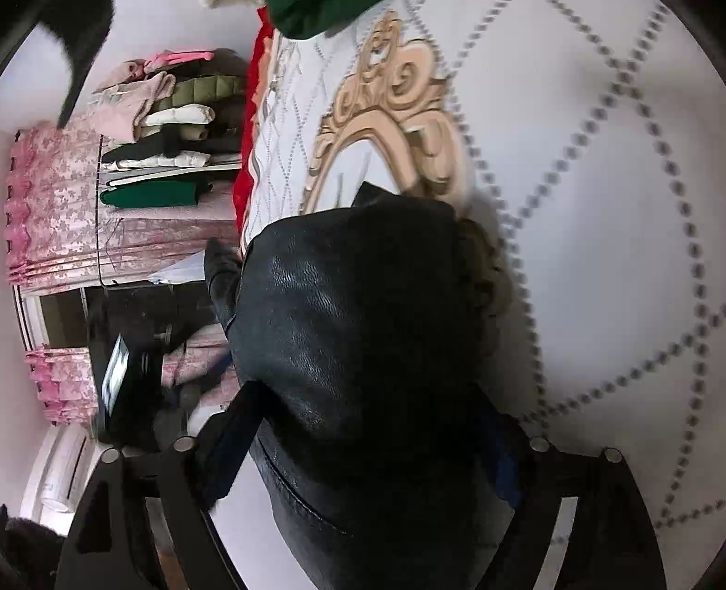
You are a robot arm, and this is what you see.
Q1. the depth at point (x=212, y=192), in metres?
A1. 1.734 metres.

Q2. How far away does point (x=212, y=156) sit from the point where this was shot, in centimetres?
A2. 152.5 centimetres.

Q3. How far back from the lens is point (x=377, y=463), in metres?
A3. 0.084 metres.

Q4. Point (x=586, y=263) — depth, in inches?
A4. 3.2 inches.

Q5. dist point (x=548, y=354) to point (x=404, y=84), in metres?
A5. 0.169 metres.

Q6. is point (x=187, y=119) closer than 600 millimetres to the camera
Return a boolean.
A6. False

